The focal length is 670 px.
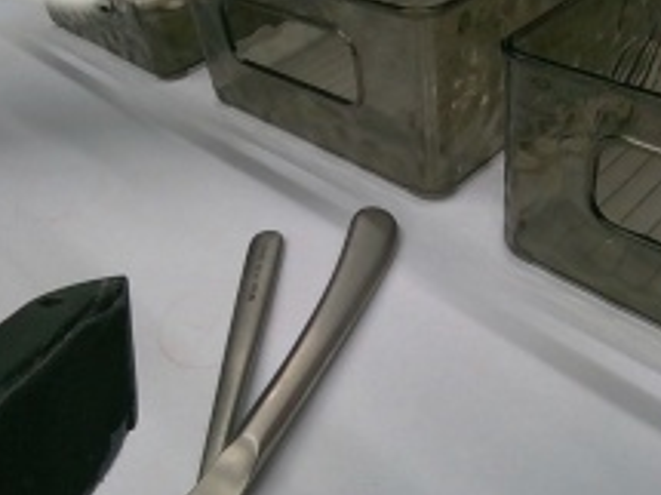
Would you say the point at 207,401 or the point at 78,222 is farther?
the point at 78,222

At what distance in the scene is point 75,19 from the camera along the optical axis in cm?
41.8

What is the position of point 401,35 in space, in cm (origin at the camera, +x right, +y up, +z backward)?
(2.4, 6.9, -21.8)

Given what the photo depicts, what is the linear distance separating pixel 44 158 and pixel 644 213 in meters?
0.266

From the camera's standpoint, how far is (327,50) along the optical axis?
36.5 cm

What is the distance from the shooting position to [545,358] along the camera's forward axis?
0.195 meters

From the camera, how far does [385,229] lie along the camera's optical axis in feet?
0.792

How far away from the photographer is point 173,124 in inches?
12.99

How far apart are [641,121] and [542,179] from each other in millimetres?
42

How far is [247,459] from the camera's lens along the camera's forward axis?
18.5 cm

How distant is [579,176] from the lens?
187mm

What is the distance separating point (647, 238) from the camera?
0.602ft

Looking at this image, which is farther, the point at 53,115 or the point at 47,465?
the point at 53,115

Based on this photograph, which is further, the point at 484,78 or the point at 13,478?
the point at 484,78

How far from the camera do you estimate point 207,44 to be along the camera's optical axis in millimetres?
315

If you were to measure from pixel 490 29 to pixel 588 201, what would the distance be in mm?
78

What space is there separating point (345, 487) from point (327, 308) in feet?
0.201

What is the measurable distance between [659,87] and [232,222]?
7.37 inches

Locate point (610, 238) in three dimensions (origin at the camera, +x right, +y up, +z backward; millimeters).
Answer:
(82, 3, -192)

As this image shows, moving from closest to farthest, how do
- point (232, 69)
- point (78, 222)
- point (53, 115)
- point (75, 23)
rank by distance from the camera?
point (78, 222) → point (232, 69) → point (53, 115) → point (75, 23)

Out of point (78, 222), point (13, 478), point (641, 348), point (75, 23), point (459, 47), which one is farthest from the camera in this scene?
point (75, 23)

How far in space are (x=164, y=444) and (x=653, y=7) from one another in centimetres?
22.7

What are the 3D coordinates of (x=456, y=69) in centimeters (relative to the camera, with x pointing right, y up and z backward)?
(4.4, 6.1, -22.8)
